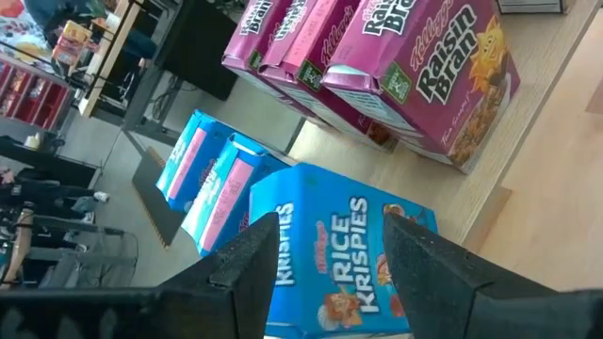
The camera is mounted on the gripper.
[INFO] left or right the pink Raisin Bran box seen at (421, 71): Right.
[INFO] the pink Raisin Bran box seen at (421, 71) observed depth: 14.1 centimeters.
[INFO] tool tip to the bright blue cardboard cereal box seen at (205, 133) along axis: 11.7 centimeters.
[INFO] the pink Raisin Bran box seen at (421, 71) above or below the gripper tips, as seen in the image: Above.
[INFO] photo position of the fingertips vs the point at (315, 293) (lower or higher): Higher.
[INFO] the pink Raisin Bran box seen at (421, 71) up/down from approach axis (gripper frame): Up 5.1 centimeters.
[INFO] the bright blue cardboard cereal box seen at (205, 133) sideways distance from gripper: Left 8.1 centimeters.
